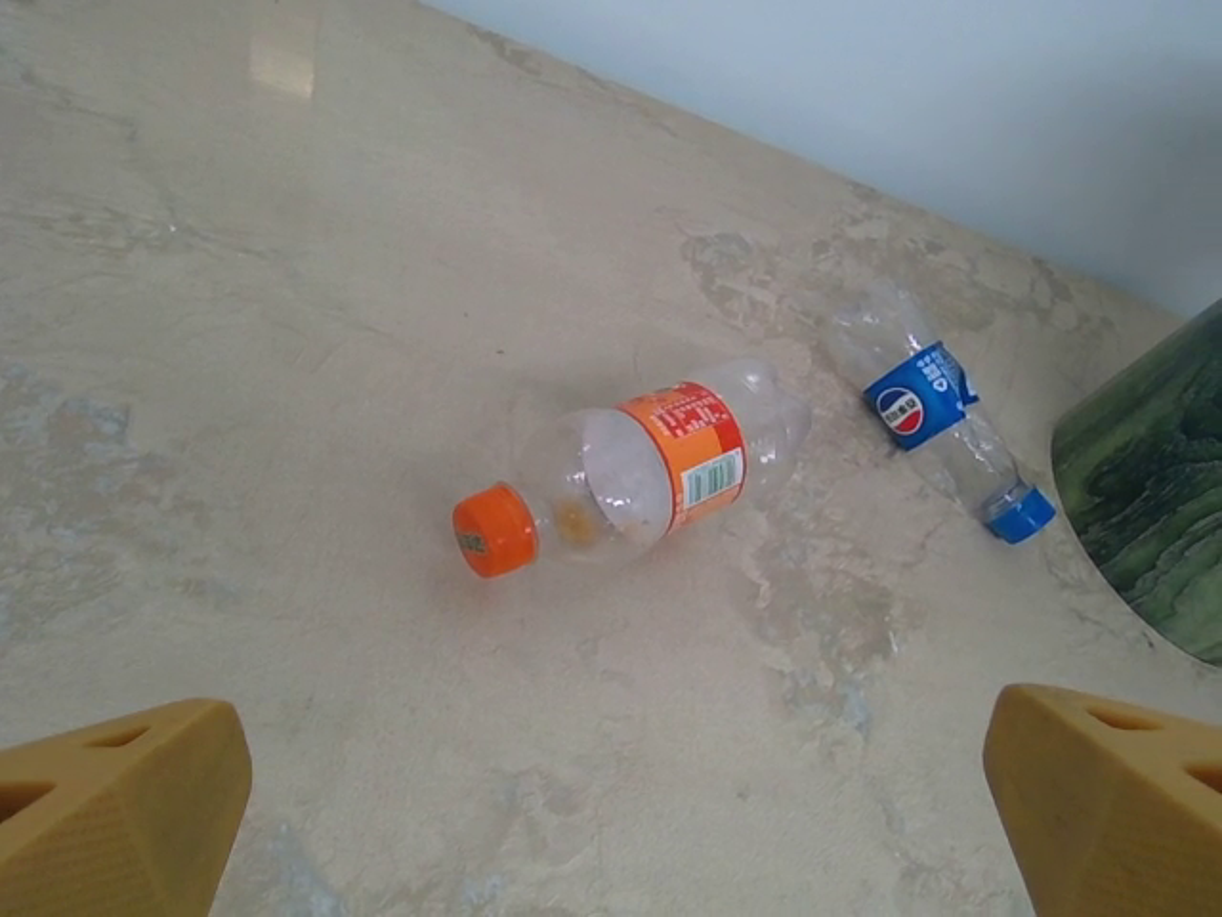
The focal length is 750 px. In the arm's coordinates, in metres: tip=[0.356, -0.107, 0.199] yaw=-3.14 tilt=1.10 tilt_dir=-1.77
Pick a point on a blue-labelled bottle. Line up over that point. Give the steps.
Blue-labelled bottle: pixel (940, 413)
Going straight down, the gripper lands at: (391, 866)
Gap right in the picture ≈ 0.236 m
Gap up in the picture ≈ 0.212 m
Picture right, in the arm's axes = (cos(yaw), sin(yaw)) = (cos(-3.14), sin(-3.14)) = (-1.000, -0.002)
Picture up, in the arm's axes = (-sin(yaw), cos(yaw)) = (0.002, -1.000)
Move = gap right × picture right + gap up × picture up = 0.236 × (-1.000, -0.002) + 0.212 × (0.002, -1.000) = (-0.236, -0.212) m
Target = tip + move = (0.356, -0.107) + (-0.236, -0.212) = (0.120, -0.319) m
Length of the move = √((-0.236)² + (-0.212)²) = 0.317 m
Lined up before moving (within 0.02 m)? 0.317 ≥ 0.02, so no
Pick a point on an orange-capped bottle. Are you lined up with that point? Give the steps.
Orange-capped bottle: pixel (623, 476)
Going straight down, the gripper lands at: (391, 866)
Gap right in the picture ≈ 0.055 m
Gap up in the picture ≈ 0.125 m
Picture right, in the arm's axes = (cos(yaw), sin(yaw)) = (cos(-3.14), sin(-3.14)) = (-1.000, -0.002)
Picture up, in the arm's axes = (-sin(yaw), cos(yaw)) = (0.002, -1.000)
Move = gap right × picture right + gap up × picture up = 0.055 × (-1.000, -0.002) + 0.125 × (0.002, -1.000) = (-0.055, -0.125) m
Target = tip + move = (0.356, -0.107) + (-0.055, -0.125) = (0.301, -0.232) m
Length of the move = √((-0.055)² + (-0.125)²) = 0.137 m
Lined up (within 0.02 m)? 0.137 ≥ 0.02, so no
